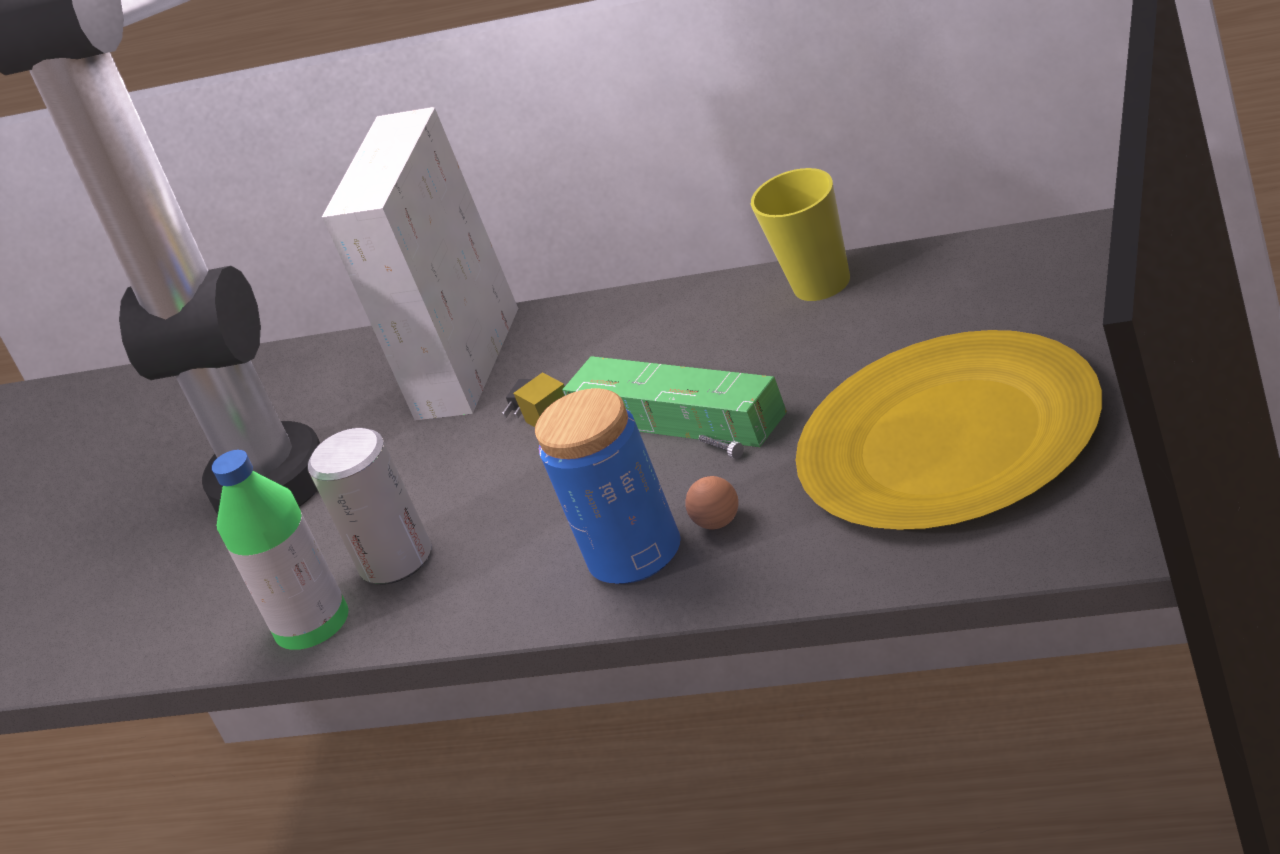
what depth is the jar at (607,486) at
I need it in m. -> ~2.11 m
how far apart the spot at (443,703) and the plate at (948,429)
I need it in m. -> ~1.21 m
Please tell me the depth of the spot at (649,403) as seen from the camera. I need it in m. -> ~2.31 m
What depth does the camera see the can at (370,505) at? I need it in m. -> ~2.23 m
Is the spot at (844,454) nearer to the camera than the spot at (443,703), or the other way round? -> the spot at (844,454)
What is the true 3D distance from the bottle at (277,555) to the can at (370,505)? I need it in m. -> ~0.09 m
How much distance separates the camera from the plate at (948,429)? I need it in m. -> ~2.20 m
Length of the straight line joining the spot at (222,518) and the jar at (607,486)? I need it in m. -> ~0.32 m
